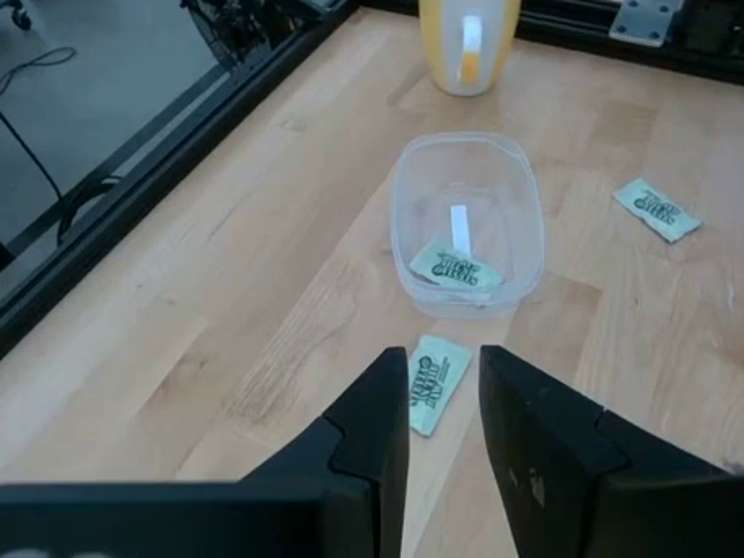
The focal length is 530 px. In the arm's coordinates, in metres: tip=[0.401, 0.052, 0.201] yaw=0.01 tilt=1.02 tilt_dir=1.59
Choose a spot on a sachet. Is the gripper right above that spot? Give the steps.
Sachet: at (433, 386)
Where the gripper would land: (415, 555)
Offset right in the image: about 0.013 m
Offset up in the image: about 0.091 m
Image right, in the arm's axes = (cos(yaw), sin(yaw)) = (cos(0.01), sin(0.01)) = (1.000, 0.010)
Image up, in the arm's axes = (-sin(yaw), cos(yaw)) = (-0.010, 1.000)
Move = offset right * image right + offset up * image up = 0.013 * (1.000, 0.010) + 0.091 * (-0.010, 1.000) = (0.012, 0.091) m
New position = tip + move = (0.401, 0.052) + (0.012, 0.091) = (0.413, 0.143) m
Distance to move = sqrt(0.012^2 + 0.091^2) = 0.092 m
Lined up (within 0.02 m)? 0.092 >= 0.02, so no
